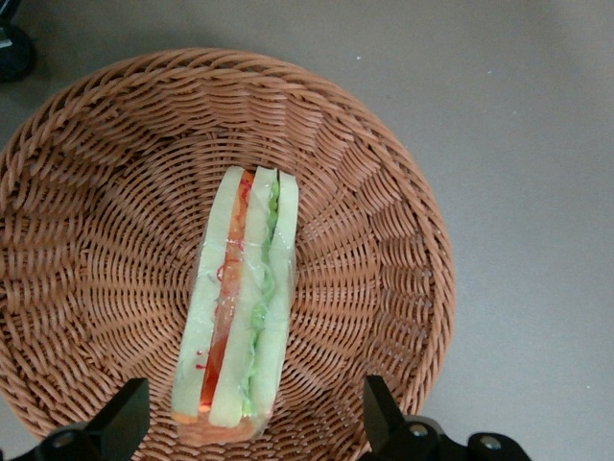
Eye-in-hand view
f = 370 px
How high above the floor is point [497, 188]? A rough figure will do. 0 mm
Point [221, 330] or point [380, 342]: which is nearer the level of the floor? point [380, 342]
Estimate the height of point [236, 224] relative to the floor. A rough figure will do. 66 mm
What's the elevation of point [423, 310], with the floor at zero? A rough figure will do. 48 mm
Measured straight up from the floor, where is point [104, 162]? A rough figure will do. 22 mm
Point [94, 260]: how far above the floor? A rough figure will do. 16 mm
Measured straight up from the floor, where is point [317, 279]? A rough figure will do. 17 mm
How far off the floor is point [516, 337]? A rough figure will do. 0 mm
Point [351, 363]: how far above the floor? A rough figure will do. 15 mm
